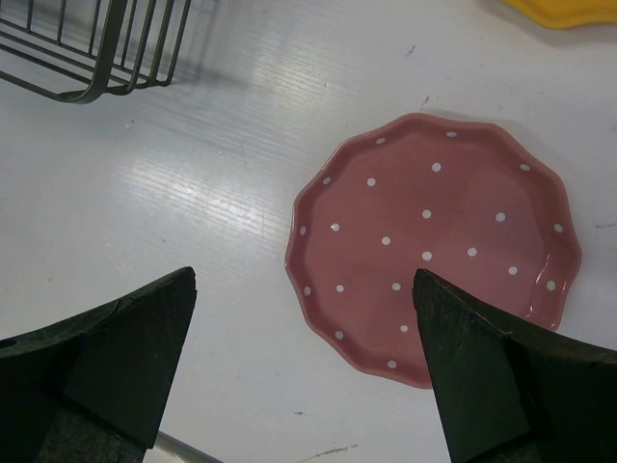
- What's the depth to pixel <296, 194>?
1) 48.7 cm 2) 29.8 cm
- 2
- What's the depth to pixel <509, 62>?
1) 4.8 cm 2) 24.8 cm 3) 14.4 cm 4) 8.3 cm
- 2
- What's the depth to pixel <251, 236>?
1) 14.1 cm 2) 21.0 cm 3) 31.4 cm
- 3
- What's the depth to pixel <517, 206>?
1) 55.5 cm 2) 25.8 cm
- 2
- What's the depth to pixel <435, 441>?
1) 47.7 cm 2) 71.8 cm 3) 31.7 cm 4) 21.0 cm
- 3
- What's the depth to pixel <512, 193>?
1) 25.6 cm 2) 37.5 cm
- 1
